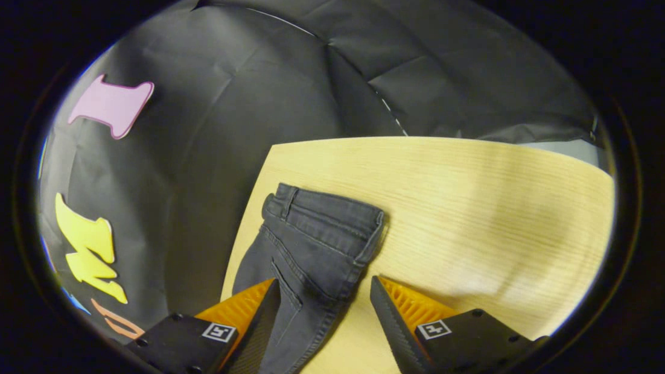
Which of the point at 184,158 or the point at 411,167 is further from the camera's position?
the point at 184,158

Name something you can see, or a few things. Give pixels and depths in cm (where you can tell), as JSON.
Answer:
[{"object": "waist", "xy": [325, 213], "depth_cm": 18.7}, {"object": "pale desk", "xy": [480, 210], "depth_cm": 10.0}, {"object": "jeans", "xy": [311, 252]}]

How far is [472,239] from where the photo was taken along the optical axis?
0.10m

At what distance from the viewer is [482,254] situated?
8.7 centimetres

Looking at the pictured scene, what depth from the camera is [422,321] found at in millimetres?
69

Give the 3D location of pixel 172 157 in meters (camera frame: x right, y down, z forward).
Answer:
(-0.371, -0.090, 0.334)

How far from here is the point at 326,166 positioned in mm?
250

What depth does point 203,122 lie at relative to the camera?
37.5 cm

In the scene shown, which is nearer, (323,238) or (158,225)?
(323,238)

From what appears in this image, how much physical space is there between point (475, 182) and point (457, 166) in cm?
2.1

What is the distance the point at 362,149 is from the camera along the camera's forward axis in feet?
0.68

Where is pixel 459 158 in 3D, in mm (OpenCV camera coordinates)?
(96, -27, 123)

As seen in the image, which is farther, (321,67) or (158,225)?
(321,67)

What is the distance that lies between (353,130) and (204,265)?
0.64 meters

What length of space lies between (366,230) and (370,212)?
0.02m

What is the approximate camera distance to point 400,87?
607mm

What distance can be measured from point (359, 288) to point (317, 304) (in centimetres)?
4.2

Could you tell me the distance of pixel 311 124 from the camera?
524mm
